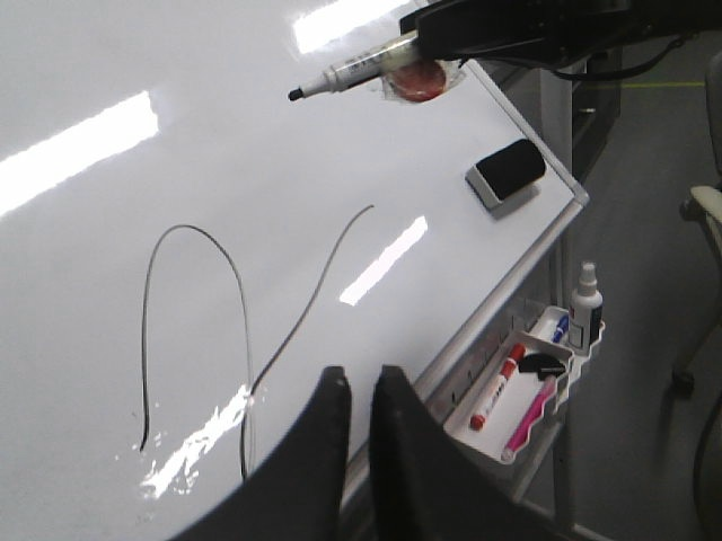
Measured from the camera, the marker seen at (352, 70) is twenty-eight centimetres away.
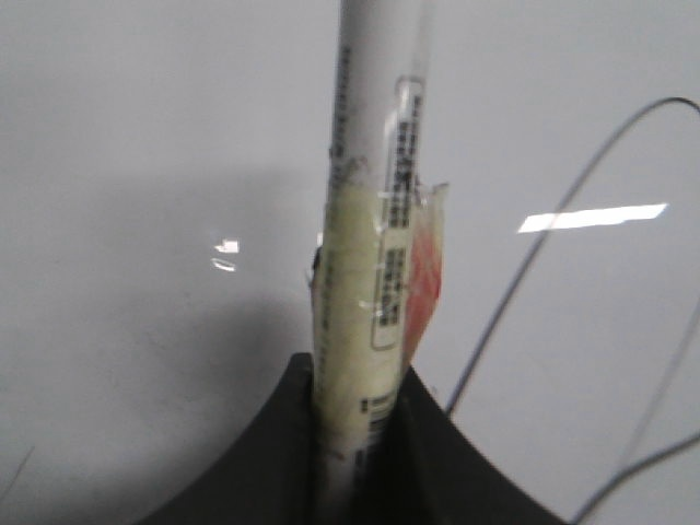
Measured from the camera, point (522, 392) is eighteen centimetres away.
